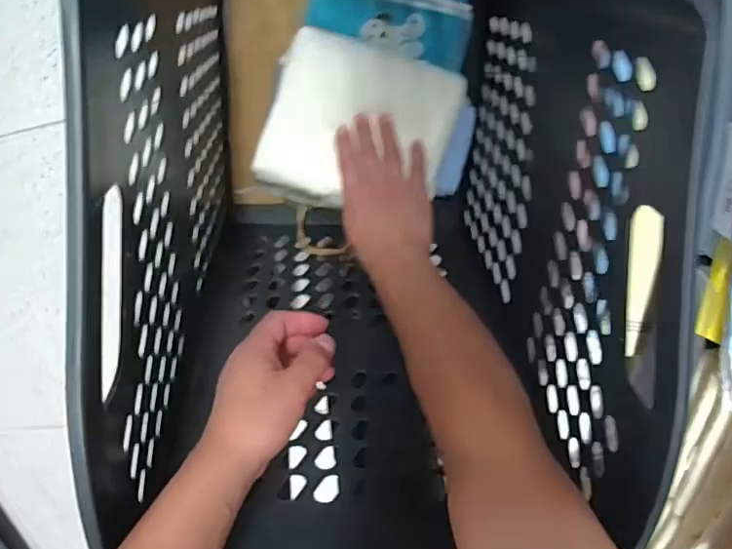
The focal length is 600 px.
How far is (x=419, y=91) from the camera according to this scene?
61.1 centimetres

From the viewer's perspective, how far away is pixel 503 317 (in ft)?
2.147

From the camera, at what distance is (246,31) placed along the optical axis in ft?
2.320

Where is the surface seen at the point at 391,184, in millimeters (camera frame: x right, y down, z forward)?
(26, -90, 599)

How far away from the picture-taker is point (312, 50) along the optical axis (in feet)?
1.934

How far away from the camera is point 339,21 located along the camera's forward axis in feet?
2.095

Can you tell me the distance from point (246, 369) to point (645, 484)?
291 millimetres

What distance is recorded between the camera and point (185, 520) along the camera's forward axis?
324 mm

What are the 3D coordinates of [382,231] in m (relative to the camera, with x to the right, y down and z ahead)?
(0.016, -0.040, 0.566)

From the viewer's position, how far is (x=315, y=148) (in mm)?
628

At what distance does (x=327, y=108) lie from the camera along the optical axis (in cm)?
61.6

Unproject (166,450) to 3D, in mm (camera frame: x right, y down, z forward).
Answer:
(-164, 144, 461)

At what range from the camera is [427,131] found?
62.8 cm
